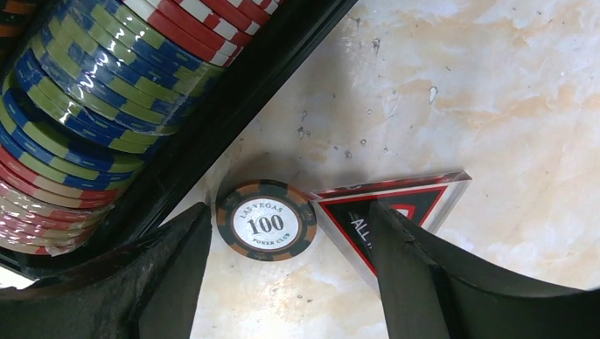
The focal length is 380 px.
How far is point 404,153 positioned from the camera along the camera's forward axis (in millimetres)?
152

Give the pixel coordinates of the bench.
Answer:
(525, 75)

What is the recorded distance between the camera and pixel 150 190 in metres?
0.112

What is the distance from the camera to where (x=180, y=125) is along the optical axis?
0.100 metres

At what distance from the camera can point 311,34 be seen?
95mm

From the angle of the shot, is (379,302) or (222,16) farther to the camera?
(379,302)

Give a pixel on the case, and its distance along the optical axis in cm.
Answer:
(271, 58), 9.8 cm

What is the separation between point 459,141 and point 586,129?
2.29 inches

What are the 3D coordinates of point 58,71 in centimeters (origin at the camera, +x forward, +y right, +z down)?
(8.0, -5.2, -2.1)

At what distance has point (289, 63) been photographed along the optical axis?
9.7 cm

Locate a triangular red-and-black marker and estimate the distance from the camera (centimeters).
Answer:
(351,219), 16.0 centimeters

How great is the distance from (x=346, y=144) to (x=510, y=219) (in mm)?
91

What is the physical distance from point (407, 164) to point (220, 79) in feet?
0.289

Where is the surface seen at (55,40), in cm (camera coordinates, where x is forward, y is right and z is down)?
(8.0, -5.2, -2.8)

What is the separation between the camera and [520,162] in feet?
0.532

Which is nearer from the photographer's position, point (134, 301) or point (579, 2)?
point (134, 301)

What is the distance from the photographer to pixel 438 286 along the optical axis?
80 millimetres

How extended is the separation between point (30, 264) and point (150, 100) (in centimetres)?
6.2

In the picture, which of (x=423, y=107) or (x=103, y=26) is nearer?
(x=103, y=26)

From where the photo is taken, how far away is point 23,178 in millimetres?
88
